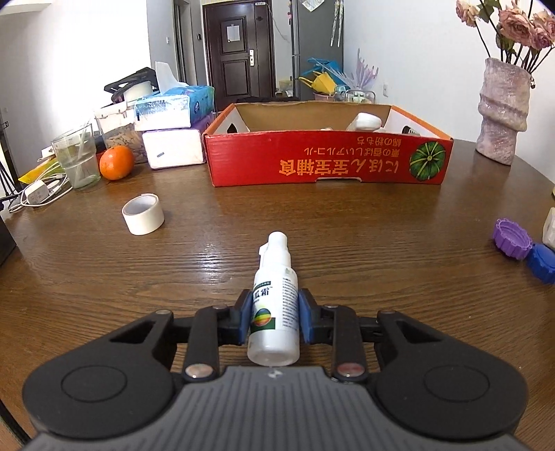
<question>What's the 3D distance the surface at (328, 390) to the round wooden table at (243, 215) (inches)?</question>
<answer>9.0 inches.</answer>
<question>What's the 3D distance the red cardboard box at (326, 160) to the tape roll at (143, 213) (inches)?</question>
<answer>8.5 inches.</answer>
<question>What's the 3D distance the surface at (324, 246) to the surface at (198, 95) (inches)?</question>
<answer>12.3 inches.</answer>
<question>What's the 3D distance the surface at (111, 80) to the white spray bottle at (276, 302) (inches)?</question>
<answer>116.3 inches.</answer>
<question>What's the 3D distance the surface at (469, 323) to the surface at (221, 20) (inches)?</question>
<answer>192.3 inches.</answer>
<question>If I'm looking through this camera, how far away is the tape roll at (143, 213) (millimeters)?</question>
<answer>240 millimeters.</answer>
